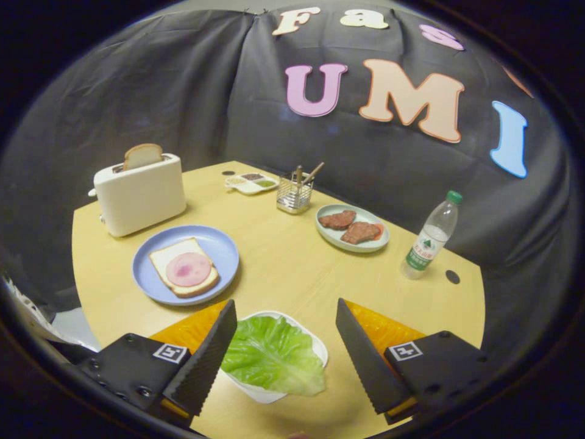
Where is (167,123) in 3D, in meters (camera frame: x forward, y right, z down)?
(0.723, -0.605, -0.544)

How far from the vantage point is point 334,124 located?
27.46 inches

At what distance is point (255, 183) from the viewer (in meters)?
0.711

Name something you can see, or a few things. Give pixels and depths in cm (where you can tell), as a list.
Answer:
- water bottle [433,235]
- toaster [140,196]: 35.6 cm
- small white tray [262,394]
- small condiment dish [252,183]: 71.2 cm
- utensil basket [294,196]: 55.1 cm
- table [286,274]: 38.6 cm

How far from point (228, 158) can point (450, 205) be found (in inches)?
43.37

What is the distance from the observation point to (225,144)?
1.046m

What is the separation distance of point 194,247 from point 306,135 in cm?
68.7

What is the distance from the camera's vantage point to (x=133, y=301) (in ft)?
0.814

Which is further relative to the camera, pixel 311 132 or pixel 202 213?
pixel 311 132

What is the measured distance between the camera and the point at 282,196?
574 mm

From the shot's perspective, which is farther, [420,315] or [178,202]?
[178,202]

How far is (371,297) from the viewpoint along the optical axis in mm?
346

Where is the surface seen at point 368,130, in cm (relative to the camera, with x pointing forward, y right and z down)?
(62.8, 27.6, -37.4)

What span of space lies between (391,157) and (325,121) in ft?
1.009

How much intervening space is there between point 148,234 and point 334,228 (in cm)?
48.6

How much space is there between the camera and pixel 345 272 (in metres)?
0.403

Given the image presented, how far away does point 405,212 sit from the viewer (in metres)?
0.667

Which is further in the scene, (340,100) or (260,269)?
(340,100)
